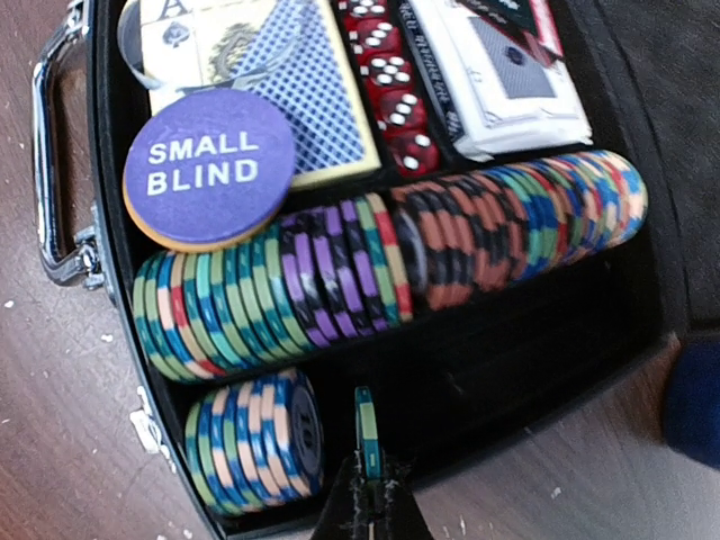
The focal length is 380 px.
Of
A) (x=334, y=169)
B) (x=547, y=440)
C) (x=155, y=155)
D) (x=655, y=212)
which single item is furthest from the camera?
(x=547, y=440)

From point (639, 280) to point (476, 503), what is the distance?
0.410 ft

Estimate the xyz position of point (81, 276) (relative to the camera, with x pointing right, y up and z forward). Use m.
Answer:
(-0.089, -0.003, 0.096)

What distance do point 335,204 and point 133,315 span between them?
0.209 ft

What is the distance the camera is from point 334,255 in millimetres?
94

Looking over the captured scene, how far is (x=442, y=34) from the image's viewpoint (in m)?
0.12

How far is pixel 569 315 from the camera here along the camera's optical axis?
0.499 ft

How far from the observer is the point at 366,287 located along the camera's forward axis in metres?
0.10

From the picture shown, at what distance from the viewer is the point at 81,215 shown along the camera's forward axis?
0.12 metres

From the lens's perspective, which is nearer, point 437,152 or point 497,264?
point 497,264

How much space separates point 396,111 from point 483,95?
0.03 metres

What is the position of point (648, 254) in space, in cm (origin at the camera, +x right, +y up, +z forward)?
(12.1, 0.6, 13.2)

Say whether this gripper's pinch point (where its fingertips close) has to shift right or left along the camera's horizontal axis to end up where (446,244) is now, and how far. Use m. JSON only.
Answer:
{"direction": "right", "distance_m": 0.019}

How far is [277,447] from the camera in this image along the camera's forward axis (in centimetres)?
8.8

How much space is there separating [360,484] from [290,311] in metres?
0.04

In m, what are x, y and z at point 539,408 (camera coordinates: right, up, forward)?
(0.063, -0.051, 0.123)

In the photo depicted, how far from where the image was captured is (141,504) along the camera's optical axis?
0.12m

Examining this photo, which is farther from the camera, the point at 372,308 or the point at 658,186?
the point at 658,186

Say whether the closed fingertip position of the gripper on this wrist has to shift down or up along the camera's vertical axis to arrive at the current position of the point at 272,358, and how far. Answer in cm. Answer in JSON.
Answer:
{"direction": "up", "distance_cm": 3.0}

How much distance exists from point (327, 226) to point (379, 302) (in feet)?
0.08

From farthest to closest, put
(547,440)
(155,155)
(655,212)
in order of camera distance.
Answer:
(547,440) > (655,212) > (155,155)

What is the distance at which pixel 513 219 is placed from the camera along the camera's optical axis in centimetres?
10.4

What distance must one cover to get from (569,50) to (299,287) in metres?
0.15

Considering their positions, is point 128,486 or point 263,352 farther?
point 128,486

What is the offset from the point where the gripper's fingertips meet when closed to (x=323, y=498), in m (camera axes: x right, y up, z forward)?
(-0.015, -0.017, 0.011)

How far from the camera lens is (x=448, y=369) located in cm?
13.9

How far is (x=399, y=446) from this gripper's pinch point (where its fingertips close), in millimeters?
31
